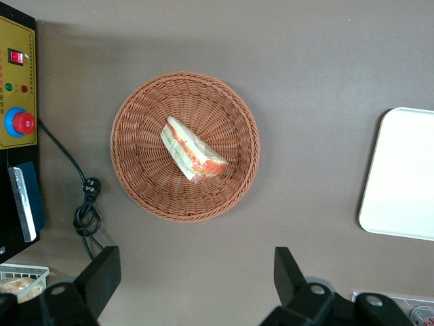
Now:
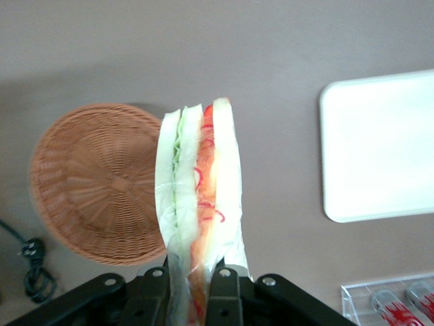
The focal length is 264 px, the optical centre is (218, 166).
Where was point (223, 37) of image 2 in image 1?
[312, 43]
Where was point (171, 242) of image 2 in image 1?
moved
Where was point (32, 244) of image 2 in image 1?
[92, 182]
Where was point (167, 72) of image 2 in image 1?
[254, 61]
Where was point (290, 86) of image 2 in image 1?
[358, 100]
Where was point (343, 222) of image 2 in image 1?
[372, 232]
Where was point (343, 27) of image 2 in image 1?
[420, 60]
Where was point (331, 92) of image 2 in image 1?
[393, 115]
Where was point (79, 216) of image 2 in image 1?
[141, 167]
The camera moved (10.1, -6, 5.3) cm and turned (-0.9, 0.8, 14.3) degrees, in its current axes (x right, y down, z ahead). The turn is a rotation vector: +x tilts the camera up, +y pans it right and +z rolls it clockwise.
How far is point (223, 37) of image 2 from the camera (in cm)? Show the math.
Same point in image 1: (312, 43)
Lens distortion: small
Without the rotation = (312, 43) rotated by (0.9, -0.8, -14.3) degrees = (275, 19)
Shift in x = 275 - 223 = 52 px
Pixels from centre = 275 - 218 = 57 px
Depth = (focal length * move right - pixels from centre * move ahead) / shift = (264 * 10.1 - 57 * 5.3) / 52 = (2666.4 - 302.1) / 52 = 2364.3 / 52 = 45.5 cm
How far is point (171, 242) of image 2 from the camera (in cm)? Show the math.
Same point in image 1: it moved, so can't triangulate
Depth by eye: about 13.3 cm
